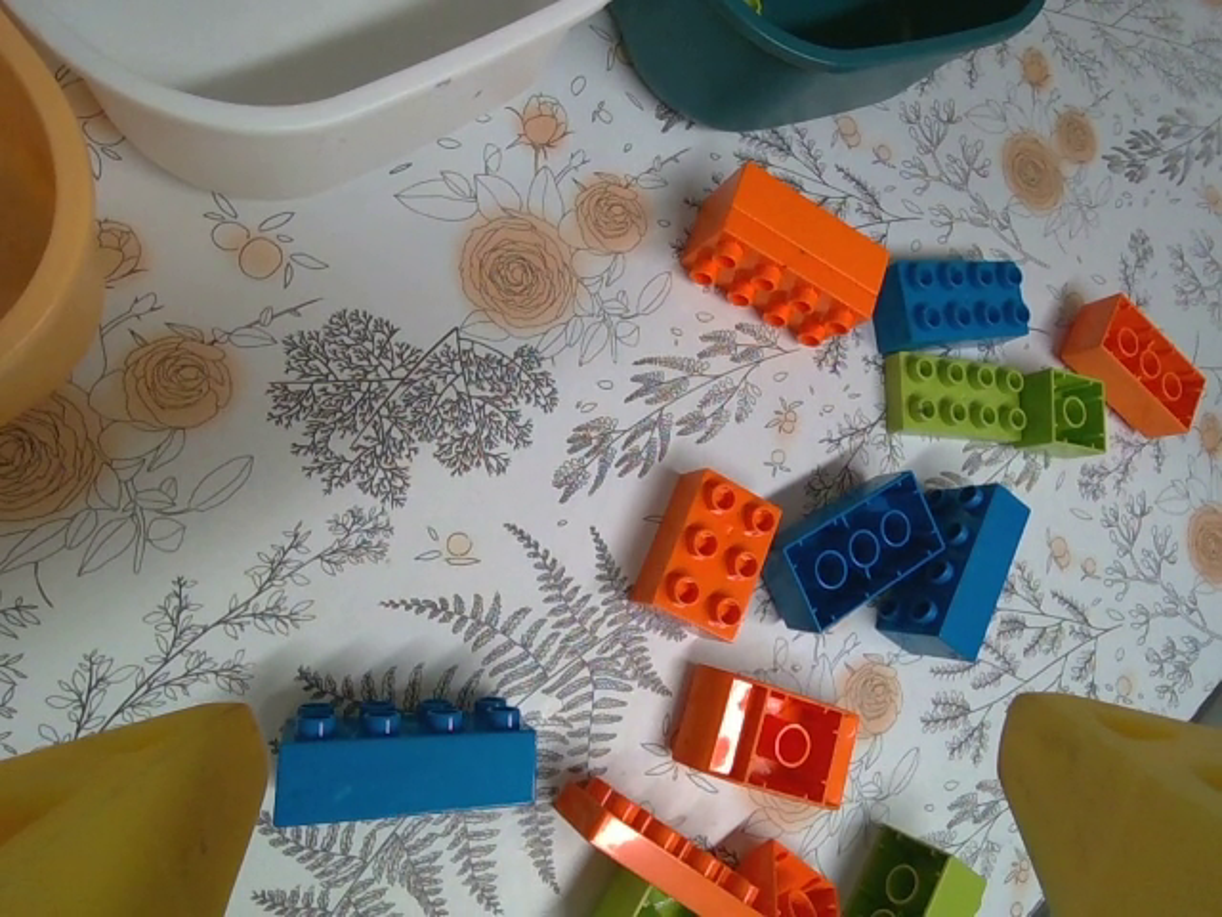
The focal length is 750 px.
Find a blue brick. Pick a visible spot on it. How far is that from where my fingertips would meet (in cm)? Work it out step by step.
Where the fingertips would meet: at (631, 732), depth ~ 9.4 cm
Blue brick: at (403, 761), depth ~ 18.4 cm
Forward = object depth - fingertip depth = 18.4 - 9.4 = 9.0 cm
Right of the fingertips ~ -5.5 cm
Down from the fingertips ~ 4.1 cm
Total distance = sqrt(forward**2 + right**2 + down**2) = sqrt(9.0**2 + (-5.5)**2 + 4.1**2) = 11.3 cm
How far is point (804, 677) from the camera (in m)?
0.267
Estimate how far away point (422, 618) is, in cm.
22.1
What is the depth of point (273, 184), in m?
0.205
